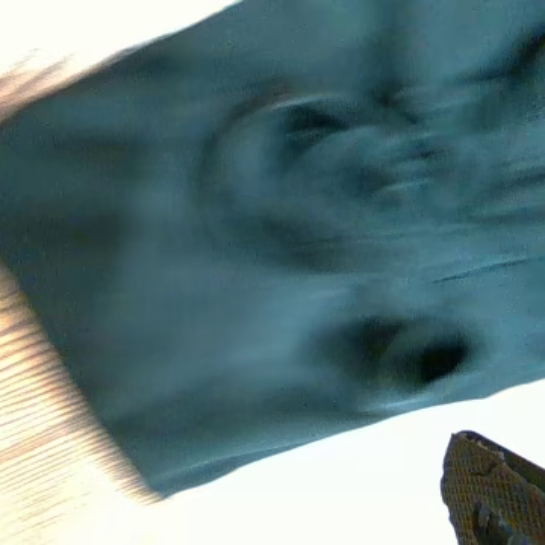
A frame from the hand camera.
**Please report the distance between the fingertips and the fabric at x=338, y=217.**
14.8cm

